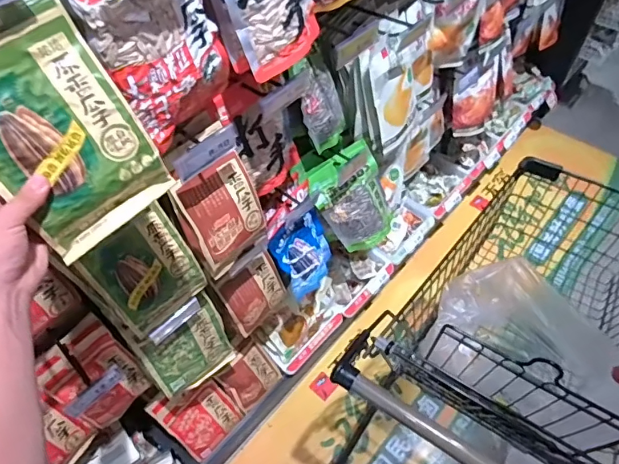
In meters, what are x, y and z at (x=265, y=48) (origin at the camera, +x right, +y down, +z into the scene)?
(-0.060, -0.251, 0.617)

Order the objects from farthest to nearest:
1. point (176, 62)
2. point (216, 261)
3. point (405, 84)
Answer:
point (405, 84), point (216, 261), point (176, 62)

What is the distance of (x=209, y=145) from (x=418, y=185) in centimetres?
124.6

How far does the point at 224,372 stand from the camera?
118.3 cm

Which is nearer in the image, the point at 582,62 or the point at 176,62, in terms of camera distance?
the point at 176,62

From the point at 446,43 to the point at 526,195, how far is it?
44.3 centimetres

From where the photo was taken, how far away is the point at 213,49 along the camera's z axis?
1.915 feet

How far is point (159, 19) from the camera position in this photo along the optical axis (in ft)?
1.63

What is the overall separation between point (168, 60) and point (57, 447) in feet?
2.54

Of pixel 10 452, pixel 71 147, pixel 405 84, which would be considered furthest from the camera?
pixel 405 84

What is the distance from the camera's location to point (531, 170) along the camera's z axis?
1.07 m

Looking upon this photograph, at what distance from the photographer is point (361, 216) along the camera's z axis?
3.699 feet

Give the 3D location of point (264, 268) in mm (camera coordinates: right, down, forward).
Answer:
(-100, 80, 999)

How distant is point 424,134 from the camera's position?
1.41 meters

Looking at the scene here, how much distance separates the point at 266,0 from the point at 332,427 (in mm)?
1235

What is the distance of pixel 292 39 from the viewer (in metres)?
0.63

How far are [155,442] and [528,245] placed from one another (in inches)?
45.13

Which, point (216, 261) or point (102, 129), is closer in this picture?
point (102, 129)

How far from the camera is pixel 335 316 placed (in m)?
1.42

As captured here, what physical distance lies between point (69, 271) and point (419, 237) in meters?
1.21

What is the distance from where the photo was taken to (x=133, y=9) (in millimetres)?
469

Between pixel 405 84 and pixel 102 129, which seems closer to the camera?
pixel 102 129

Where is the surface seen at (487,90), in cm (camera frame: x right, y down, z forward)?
(56.8, -45.4, 147.2)
